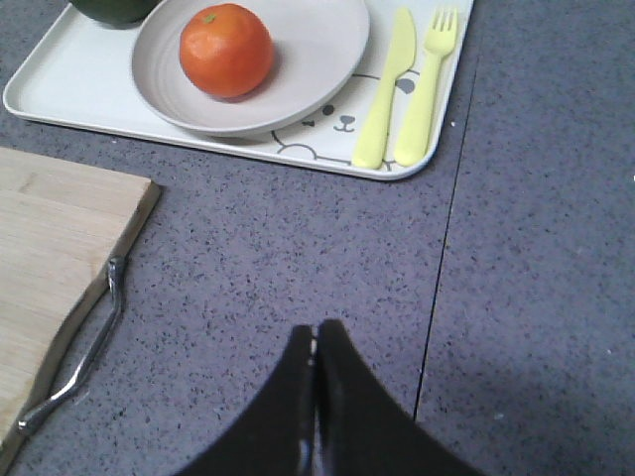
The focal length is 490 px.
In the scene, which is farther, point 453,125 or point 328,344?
point 453,125

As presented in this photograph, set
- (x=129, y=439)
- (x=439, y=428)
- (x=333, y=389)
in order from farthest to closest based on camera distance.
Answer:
(x=129, y=439)
(x=439, y=428)
(x=333, y=389)

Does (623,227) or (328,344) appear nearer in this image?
(328,344)

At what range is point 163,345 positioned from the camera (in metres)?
0.311

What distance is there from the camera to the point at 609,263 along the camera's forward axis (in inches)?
11.70

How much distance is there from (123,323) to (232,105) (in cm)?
19.1

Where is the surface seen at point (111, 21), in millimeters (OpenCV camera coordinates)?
(-189, -191, 458)

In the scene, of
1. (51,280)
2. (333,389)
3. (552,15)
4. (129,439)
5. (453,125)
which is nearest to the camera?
(333,389)

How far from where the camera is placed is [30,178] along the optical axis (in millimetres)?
375

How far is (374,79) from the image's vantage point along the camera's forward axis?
1.294 feet

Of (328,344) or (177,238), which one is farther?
(177,238)

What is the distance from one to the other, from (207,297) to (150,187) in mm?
96

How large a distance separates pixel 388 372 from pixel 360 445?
226mm

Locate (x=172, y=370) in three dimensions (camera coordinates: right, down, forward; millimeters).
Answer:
(-88, 89, 302)

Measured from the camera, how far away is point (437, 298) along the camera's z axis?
30.1 cm

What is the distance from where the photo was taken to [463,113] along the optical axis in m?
0.370

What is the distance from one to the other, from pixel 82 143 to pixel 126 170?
0.054m

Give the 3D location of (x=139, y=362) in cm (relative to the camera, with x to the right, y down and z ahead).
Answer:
(-11.0, 8.5, 30.8)

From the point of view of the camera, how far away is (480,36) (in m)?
0.407

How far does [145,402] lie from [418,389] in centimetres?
16.1

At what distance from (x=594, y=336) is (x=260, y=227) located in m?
0.216

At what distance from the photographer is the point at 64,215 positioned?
0.353 meters

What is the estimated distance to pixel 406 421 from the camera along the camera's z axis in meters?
0.073
